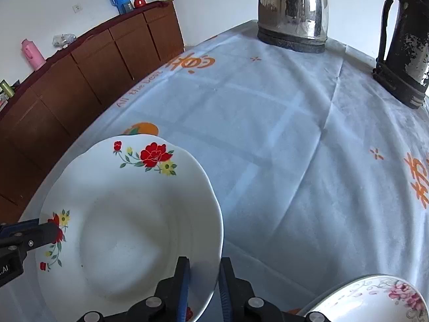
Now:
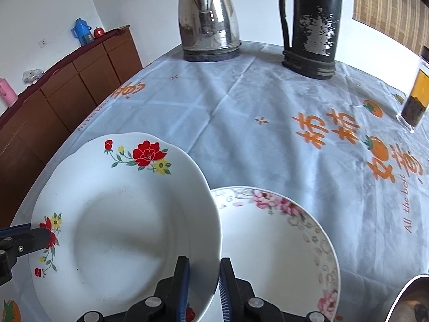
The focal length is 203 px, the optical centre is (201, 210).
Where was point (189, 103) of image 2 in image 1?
[286, 100]
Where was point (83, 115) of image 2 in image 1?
[115, 85]
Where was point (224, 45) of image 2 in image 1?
[311, 36]
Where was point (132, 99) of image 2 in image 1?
[199, 76]
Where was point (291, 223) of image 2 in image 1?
[408, 315]
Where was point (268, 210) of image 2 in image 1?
[396, 300]
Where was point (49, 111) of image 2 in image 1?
[79, 78]
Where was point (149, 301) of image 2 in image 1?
on the gripper
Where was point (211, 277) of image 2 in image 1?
on the gripper
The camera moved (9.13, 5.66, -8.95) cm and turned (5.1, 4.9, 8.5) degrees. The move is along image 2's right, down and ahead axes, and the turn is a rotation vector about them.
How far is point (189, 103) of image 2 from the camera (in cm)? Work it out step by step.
In image 1: (286, 100)
Lens distortion: too large to triangulate
Estimated depth ~ 32.4 cm
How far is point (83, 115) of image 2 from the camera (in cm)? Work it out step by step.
In image 1: (115, 85)
Lens distortion: too large to triangulate
Estimated depth ~ 160.3 cm
